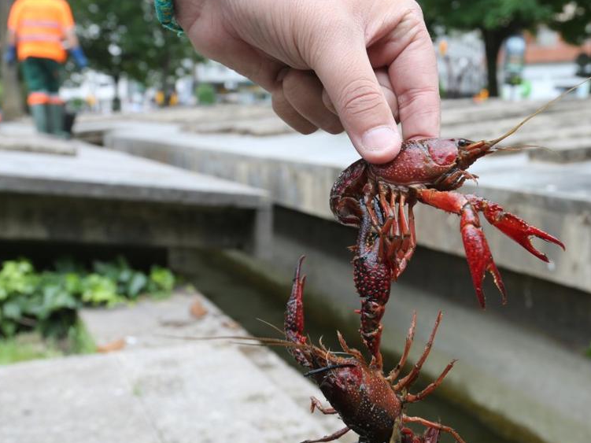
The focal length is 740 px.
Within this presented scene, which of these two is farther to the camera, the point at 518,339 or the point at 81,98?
the point at 81,98

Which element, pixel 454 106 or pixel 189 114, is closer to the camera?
pixel 454 106

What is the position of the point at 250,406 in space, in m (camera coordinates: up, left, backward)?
(-0.92, 0.22, -3.68)

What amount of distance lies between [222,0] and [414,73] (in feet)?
1.44

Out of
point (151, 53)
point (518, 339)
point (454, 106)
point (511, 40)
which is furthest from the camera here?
point (151, 53)

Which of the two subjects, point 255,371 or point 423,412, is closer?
point 255,371

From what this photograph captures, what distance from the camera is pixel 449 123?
7871 millimetres

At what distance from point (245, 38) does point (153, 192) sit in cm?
373

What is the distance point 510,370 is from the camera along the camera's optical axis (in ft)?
15.6

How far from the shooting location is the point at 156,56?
36.4 m

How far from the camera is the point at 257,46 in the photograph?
1.65 meters

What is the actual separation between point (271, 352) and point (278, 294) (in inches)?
134

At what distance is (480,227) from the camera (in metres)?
1.31

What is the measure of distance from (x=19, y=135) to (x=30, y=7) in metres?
1.52

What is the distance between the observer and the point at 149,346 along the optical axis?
460 centimetres

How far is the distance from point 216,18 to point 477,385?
405cm

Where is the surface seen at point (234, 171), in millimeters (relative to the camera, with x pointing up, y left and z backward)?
(485, 578, -7143)

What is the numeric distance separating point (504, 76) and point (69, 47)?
19960 millimetres

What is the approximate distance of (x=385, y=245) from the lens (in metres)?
1.47

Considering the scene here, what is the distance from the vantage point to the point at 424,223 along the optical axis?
4471 mm

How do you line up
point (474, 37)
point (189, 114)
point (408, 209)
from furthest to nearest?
point (474, 37), point (189, 114), point (408, 209)

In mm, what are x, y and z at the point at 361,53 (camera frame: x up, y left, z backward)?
(320, -126, -1390)

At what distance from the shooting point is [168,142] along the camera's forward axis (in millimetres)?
9684
